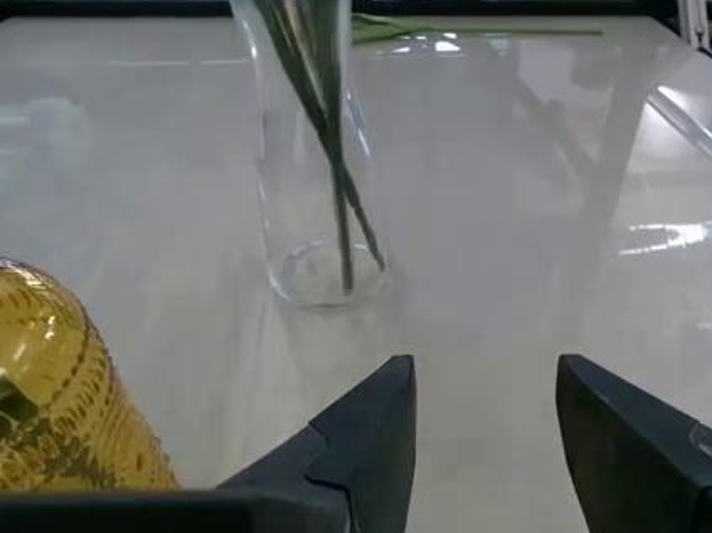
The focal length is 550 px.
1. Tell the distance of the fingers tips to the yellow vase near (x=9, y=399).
around 9.3 centimetres
